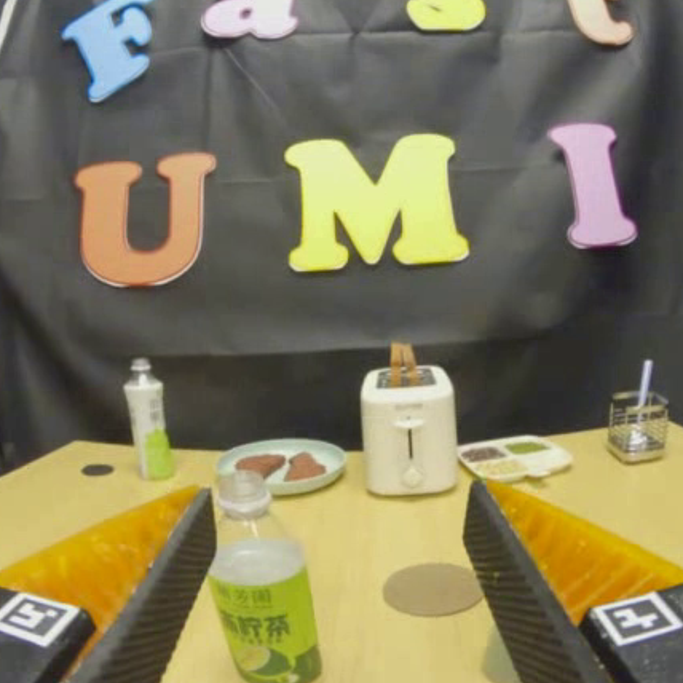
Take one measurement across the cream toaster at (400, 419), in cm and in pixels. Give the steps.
Real size ≈ 11.7 cm
Endpoints: (361, 422), (455, 416)
Size in the image = √((455 - 361)² + (422 - 416)²) = 94 px
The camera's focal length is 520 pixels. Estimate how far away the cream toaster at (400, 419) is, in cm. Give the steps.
Distance = focal length × real size / size in the image = 520 × 11.7 / 94 = 64.7 cm
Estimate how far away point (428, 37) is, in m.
1.00
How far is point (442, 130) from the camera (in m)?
0.99
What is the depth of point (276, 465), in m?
0.73
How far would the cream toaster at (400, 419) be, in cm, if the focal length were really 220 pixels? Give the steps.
Distance = focal length × real size / size in the image = 220 × 11.7 / 94 = 27.4 cm
